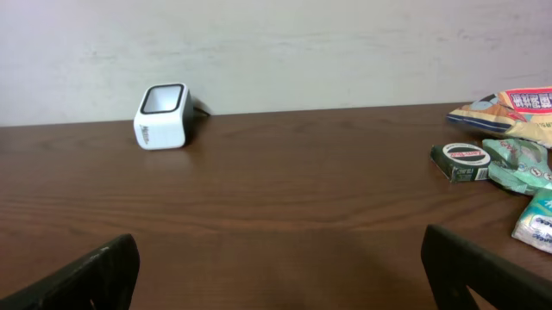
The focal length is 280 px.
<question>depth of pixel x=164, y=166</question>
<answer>approx. 466 mm</answer>
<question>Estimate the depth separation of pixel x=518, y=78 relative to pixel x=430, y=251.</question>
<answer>approx. 474 mm</answer>
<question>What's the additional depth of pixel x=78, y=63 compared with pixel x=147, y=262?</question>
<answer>approx. 290 mm</answer>
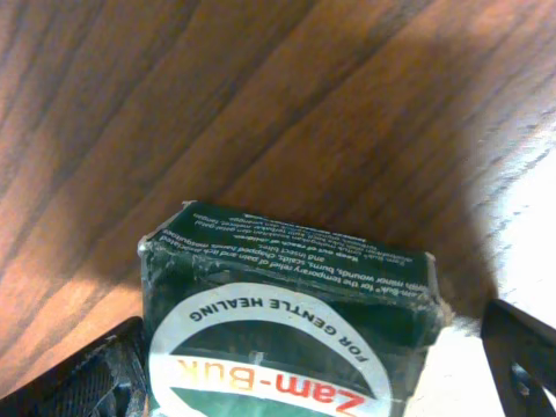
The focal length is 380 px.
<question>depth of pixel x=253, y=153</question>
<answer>approx. 93 mm</answer>
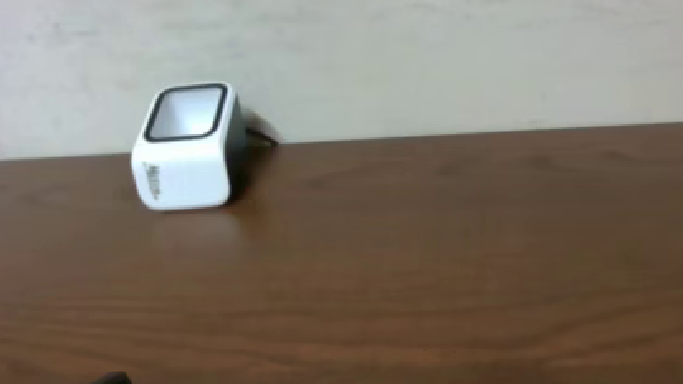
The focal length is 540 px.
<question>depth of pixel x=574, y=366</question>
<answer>approx. 296 mm</answer>
